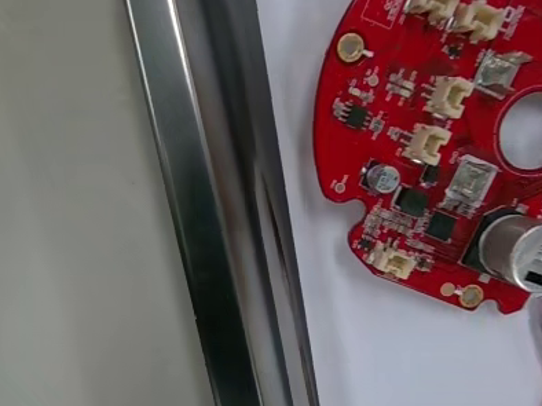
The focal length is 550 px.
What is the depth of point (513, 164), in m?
0.132
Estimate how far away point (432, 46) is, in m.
0.119
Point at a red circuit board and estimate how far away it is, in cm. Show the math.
Location: (367, 108)
Edges: (317, 99), (517, 99)
Size in pixels = 517 - 317 = 200 px
True size ≈ 4.7 cm
Depth = focal length * true size / size in pixels = 550 * 4.7 / 200 = 12.9 cm
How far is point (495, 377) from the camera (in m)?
0.148
